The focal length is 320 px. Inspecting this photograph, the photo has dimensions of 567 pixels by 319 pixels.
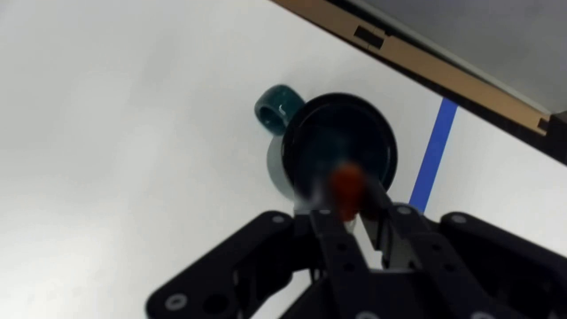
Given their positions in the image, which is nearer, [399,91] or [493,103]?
[399,91]

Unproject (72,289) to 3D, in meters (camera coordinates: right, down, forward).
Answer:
(-0.188, 0.113, 0.287)

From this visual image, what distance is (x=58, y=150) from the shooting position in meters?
0.293

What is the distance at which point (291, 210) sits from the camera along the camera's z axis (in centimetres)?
34.5

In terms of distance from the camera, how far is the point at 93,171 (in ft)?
0.981

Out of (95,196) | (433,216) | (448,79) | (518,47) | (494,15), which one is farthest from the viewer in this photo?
(448,79)

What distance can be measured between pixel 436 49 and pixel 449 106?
3.306ft

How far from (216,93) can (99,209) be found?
0.156 m

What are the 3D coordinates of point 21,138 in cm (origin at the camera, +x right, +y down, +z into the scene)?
(-23.2, -2.0, 28.7)

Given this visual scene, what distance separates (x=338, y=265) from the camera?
3.51 inches

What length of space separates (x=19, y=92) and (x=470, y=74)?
58.06 inches

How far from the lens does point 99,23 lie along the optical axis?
1.023 feet

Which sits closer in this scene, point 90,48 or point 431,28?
point 90,48

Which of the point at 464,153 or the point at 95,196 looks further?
the point at 464,153

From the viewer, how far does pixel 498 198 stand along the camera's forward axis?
0.418 metres

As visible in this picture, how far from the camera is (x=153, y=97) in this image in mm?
319

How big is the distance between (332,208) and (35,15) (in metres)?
0.336

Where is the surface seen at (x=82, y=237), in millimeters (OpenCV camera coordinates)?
(-183, 69, 292)

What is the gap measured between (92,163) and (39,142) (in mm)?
47

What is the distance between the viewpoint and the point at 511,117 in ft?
4.488

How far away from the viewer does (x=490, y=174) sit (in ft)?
1.373

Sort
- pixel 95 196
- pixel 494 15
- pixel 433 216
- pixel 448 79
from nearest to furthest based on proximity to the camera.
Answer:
pixel 95 196 → pixel 433 216 → pixel 494 15 → pixel 448 79

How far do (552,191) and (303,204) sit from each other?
41.7 cm
